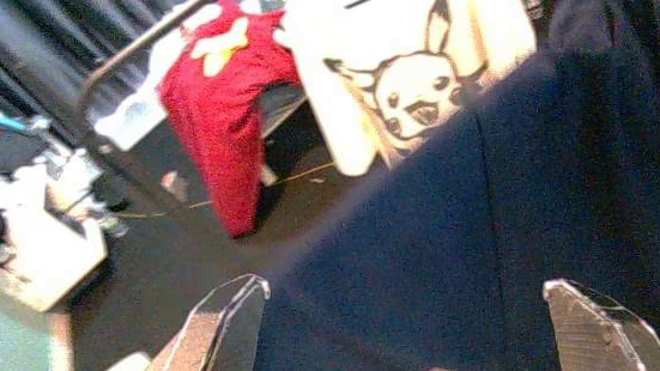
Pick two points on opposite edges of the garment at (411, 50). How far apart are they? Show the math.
True size: about 40.7 cm
Opposite edges: (307, 94), (522, 4)
Apparent size = sqrt((522 - 307)^2 + (94 - 4)^2) = 233 px
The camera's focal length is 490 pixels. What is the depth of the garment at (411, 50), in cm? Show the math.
Distance = focal length * true size / apparent size = 490 * 40.7 / 233 = 85.6 cm
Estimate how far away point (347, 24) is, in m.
0.823
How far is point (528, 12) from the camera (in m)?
0.904
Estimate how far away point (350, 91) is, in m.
0.904
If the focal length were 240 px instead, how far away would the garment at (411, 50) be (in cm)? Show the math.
Distance = focal length * true size / apparent size = 240 * 40.7 / 233 = 41.9 cm
